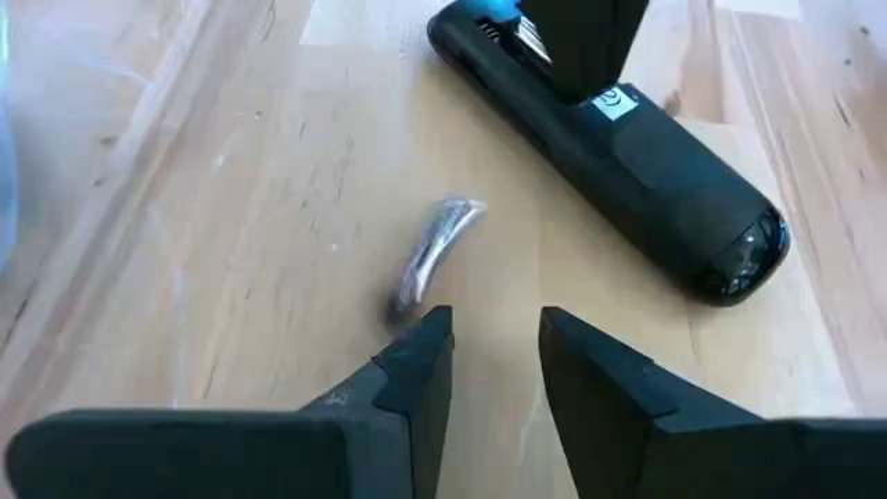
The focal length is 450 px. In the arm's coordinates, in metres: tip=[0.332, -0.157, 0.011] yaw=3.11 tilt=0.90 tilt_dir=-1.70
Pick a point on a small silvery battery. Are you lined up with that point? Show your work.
Small silvery battery: at (433, 252)
Where the gripper would land if lowered vertically: (481, 344)
Error right in the image ≈ -0.014 m
Error up in the image ≈ 0.023 m
Image right, in the arm's axes = (cos(yaw), sin(yaw)) = (cos(3.11), sin(3.11)) = (-1.000, 0.032)
Image up, in the arm's axes = (-sin(yaw), cos(yaw)) = (-0.032, -1.000)
Move = error right · image right + error up · image up = -0.014 · (-1.000, 0.032) + 0.023 · (-0.032, -1.000) = (0.013, -0.023) m
New position = tip + move = (0.332, -0.157) + (0.013, -0.023) = (0.345, -0.180) m
Length of the move = √(0.013² + (-0.023)²) = 0.026 m
Lined up (within 0.02 m)? 0.026 ≥ 0.02, so no
